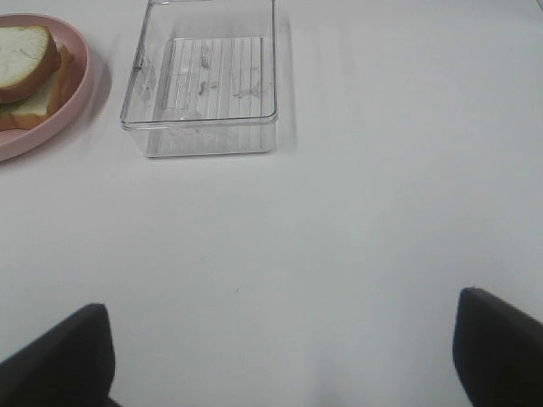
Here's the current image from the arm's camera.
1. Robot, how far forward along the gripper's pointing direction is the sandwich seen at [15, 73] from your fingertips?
Approximately 0.344 m.
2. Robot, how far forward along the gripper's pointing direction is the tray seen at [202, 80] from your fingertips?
Approximately 0.399 m.
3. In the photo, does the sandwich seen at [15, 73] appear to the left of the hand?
Yes.
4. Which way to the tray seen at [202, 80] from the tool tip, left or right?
Left.
